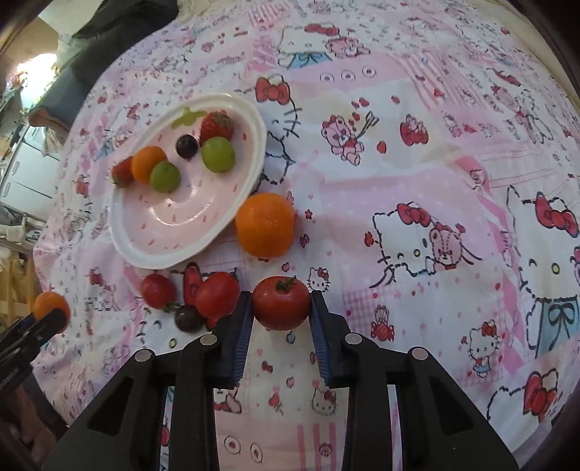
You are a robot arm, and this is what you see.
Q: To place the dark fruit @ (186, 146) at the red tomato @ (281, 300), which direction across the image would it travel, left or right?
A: right
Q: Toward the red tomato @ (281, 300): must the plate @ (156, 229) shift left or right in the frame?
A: right
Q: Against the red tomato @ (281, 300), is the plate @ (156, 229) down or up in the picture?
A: up
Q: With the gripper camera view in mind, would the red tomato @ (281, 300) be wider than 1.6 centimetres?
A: yes
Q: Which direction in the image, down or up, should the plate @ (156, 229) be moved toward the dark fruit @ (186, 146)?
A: up
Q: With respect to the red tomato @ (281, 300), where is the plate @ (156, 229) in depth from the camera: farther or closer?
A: farther
